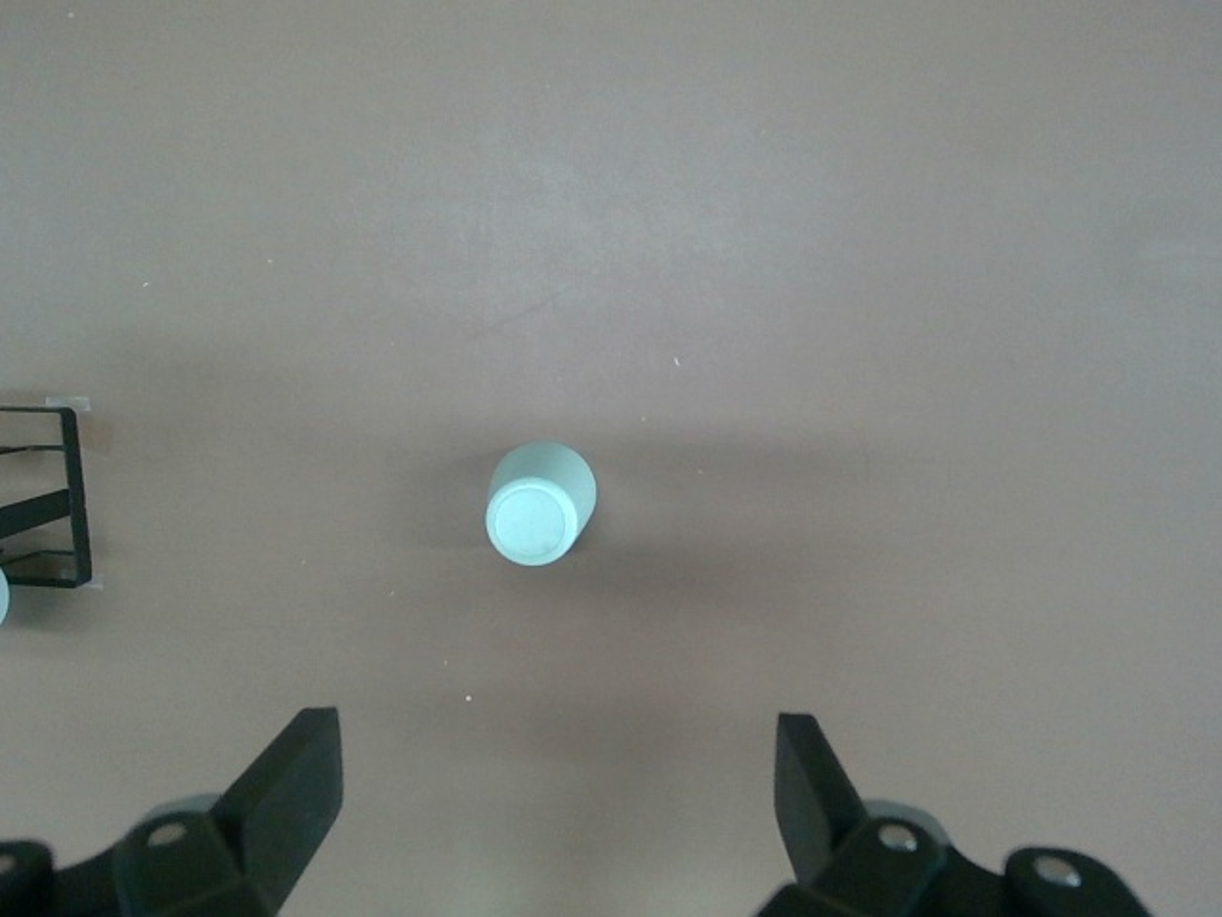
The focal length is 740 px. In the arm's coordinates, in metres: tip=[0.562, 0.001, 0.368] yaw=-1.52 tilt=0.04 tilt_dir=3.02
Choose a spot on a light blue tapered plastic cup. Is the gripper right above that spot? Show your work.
Light blue tapered plastic cup: pixel (545, 491)
Where the gripper would land: (599, 462)
Offset right in the image ~ -0.031 m
Offset up in the image ~ -0.003 m
Image right, in the arm's axes = (cos(yaw), sin(yaw)) = (cos(-1.52), sin(-1.52)) = (0.051, -0.999)
Image up, in the arm's axes = (-sin(yaw), cos(yaw)) = (0.999, 0.051)
Move = offset right * image right + offset up * image up = -0.031 * (0.051, -0.999) + (-0.003) * (0.999, 0.051) = (-0.005, 0.031) m
Target = tip + move = (0.562, 0.001) + (-0.005, 0.031) = (0.557, 0.032) m
Length of the move = sqrt((-0.005)**2 + 0.031**2) = 0.031 m
Lined up (within 0.02 m)? 0.031 >= 0.02, so no
